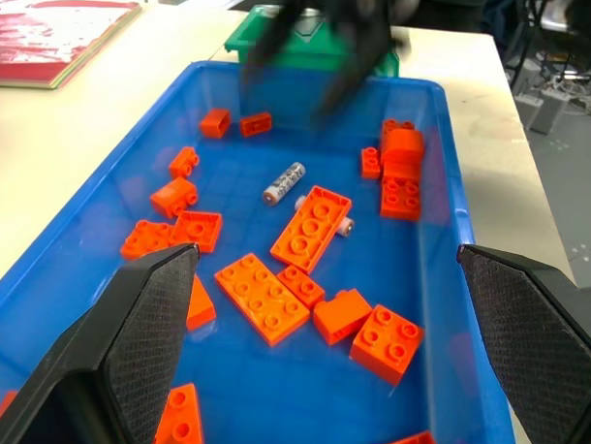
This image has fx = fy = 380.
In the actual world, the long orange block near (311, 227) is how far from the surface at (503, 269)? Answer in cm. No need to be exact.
19 cm.
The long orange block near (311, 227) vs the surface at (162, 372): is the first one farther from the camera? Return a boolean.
True
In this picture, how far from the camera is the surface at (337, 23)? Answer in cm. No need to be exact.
22 cm.
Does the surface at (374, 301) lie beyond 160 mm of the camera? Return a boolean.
True
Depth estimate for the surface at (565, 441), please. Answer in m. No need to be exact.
0.06 m.
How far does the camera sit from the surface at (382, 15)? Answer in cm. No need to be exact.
21 cm.
